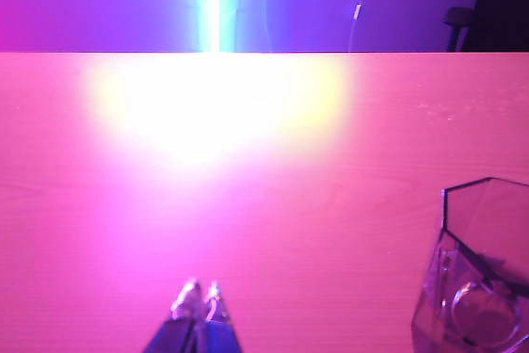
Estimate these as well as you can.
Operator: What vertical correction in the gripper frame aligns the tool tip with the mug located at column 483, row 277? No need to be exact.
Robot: It's 6 cm down in the gripper's frame.
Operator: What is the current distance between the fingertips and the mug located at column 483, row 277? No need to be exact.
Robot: Looks like 13 cm.
